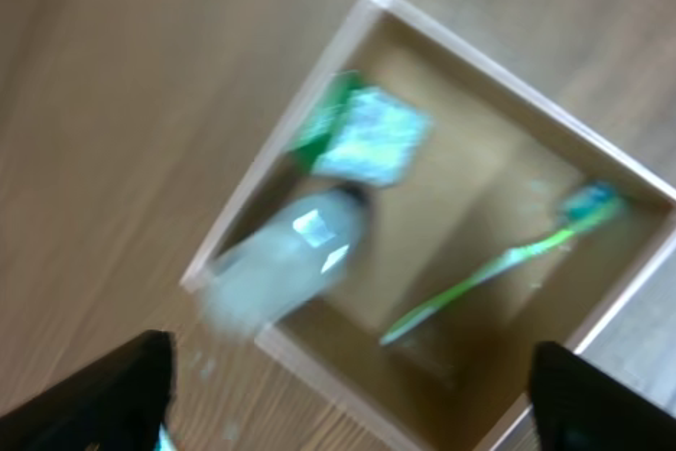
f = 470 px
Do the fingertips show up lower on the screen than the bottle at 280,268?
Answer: yes
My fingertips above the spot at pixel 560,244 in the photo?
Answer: no
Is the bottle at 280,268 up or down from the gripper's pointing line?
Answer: down
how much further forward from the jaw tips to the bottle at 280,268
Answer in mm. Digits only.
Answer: 111
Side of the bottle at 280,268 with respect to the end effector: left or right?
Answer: left
